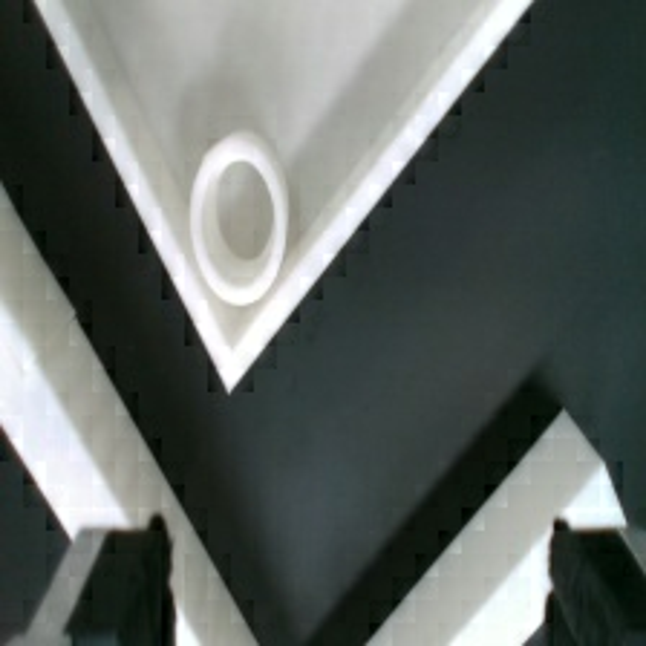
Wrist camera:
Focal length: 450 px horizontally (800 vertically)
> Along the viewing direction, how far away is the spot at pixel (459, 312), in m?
The spot at pixel (459, 312) sits about 0.193 metres away.
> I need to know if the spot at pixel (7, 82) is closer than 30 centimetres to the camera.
yep
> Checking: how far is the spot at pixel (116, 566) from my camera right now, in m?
Maybe 0.073 metres.
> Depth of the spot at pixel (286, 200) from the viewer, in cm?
Looks like 16.0 centimetres.
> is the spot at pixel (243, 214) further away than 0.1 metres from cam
yep
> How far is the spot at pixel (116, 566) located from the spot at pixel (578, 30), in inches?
Looks like 7.4 inches.
